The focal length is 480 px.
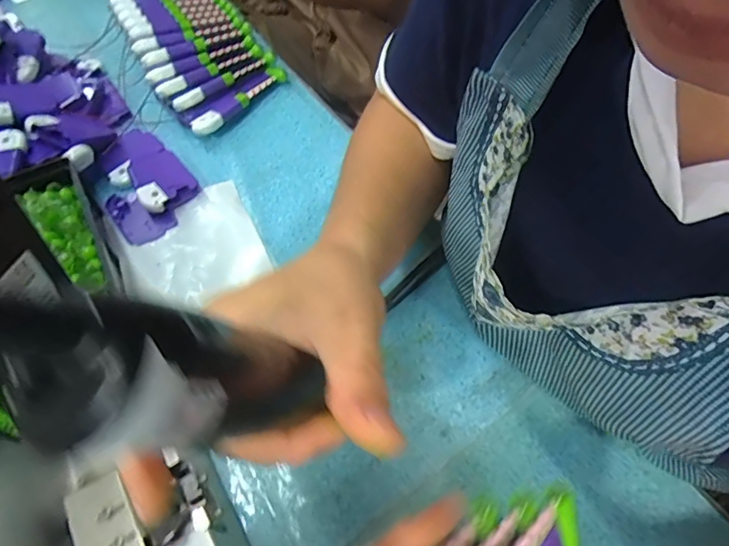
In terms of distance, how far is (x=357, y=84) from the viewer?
819mm

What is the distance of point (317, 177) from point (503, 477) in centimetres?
29.9

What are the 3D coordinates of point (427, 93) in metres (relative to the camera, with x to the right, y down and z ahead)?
(0.040, -0.113, 0.313)

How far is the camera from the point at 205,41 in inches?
20.57

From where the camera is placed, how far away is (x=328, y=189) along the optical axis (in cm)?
45.1

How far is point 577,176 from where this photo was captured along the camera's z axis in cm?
22.8

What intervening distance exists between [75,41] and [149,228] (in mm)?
301

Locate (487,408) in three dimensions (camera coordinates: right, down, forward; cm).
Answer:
(8.6, 9.5, 33.5)

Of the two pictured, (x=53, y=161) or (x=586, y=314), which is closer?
(x=586, y=314)

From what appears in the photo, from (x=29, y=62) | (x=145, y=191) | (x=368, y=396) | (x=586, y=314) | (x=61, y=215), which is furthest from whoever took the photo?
(x=29, y=62)

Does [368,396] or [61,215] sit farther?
[61,215]

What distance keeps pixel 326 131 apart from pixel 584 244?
32.2 cm

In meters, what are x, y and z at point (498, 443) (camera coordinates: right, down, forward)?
(0.090, 0.116, 0.324)

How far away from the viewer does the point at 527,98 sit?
221mm

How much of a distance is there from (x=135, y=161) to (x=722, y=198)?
17.67 inches

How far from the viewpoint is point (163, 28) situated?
52.9 centimetres

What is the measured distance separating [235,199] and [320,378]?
0.990 ft

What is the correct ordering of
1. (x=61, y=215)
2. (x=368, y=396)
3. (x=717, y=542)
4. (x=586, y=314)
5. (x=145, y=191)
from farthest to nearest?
(x=145, y=191) > (x=61, y=215) > (x=717, y=542) > (x=586, y=314) > (x=368, y=396)

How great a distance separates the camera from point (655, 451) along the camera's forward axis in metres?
0.316

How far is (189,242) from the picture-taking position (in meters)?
0.421

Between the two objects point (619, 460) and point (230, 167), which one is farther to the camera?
point (230, 167)

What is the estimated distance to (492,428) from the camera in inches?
12.91

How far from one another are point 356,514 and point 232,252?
231 mm
